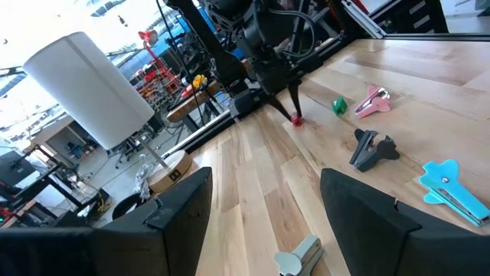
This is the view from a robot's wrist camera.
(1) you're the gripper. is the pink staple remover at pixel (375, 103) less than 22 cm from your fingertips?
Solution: no
